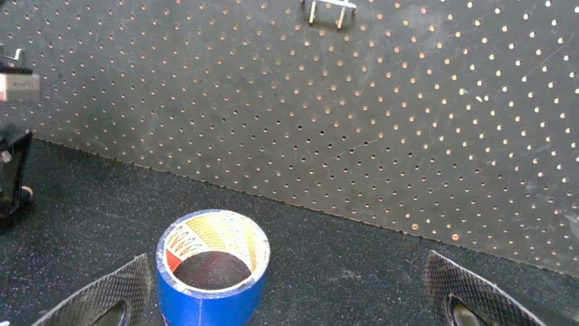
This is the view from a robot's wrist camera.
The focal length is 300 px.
[request] Checking alignment with the tape roll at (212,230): does the arm go left or right?
(A) right
(B) left
[reply] (B)
[request] How far is the pegboard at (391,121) in front of your fingers, counting only the direction they point?
(A) 108 mm
(B) 231 mm
(C) 50 mm
[reply] (B)
[request] How far do I shift left or right to line up with the pegboard?
(A) 106 mm left
(B) 106 mm right
[reply] (B)
[request] Depth estimate for the tape roll, please.
(A) 133 mm
(B) 562 mm
(C) 1155 mm
(D) 273 mm
[reply] (D)
